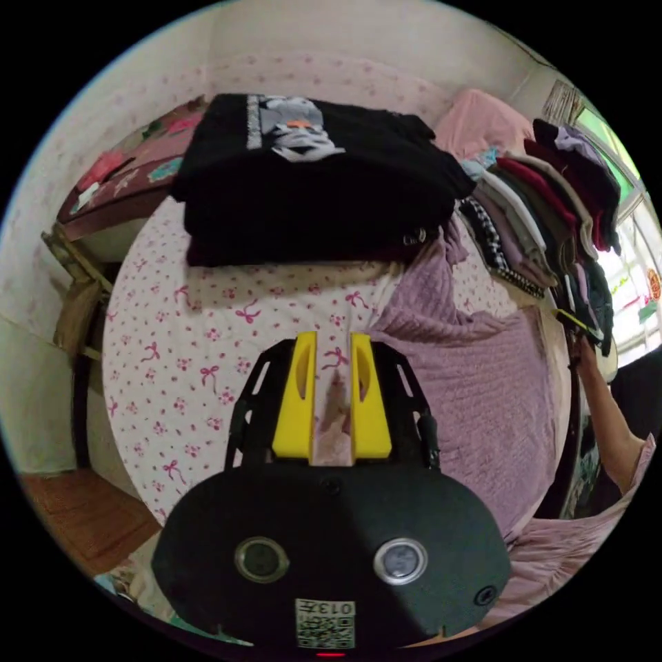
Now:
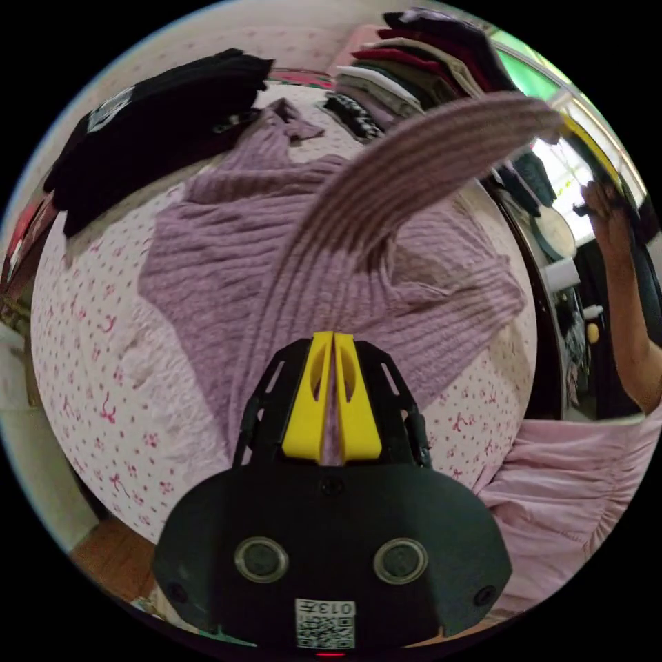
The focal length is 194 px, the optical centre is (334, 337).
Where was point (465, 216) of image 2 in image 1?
[542, 357]
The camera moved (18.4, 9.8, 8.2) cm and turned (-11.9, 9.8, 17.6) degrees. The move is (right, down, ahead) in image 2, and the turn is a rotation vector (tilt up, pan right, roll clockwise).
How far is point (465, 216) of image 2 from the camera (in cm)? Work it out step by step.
Same point in image 1: (542, 357)
Lens distortion: too large to triangulate
Depth ≈ 35.1 cm
